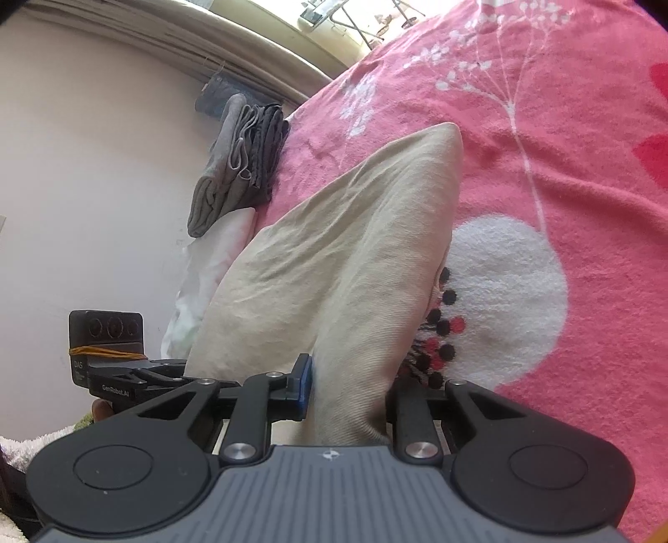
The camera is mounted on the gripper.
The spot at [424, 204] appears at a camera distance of 10.1 centimetres.
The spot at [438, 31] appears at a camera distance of 27.0 centimetres.
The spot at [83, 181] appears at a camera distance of 96.0 centimetres.
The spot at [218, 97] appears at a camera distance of 119.8 centimetres.
